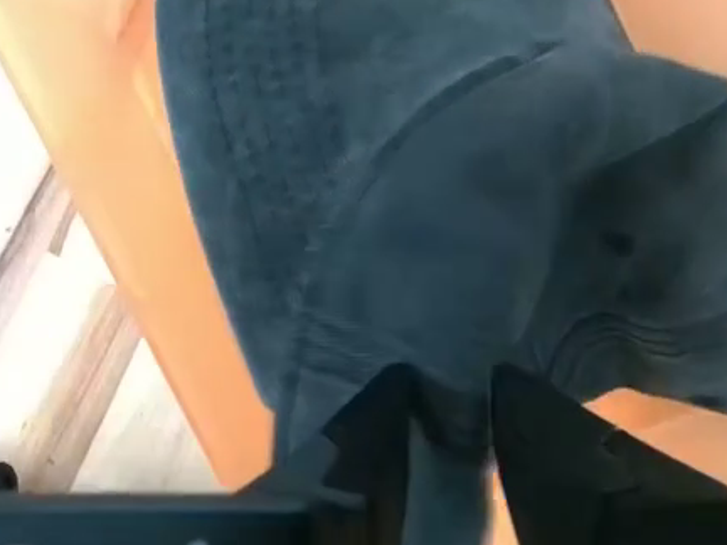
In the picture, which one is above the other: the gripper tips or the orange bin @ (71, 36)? the orange bin @ (71, 36)
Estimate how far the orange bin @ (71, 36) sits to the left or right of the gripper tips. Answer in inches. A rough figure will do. 5 inches left
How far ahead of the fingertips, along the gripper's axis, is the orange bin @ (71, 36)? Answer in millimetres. 121 millimetres
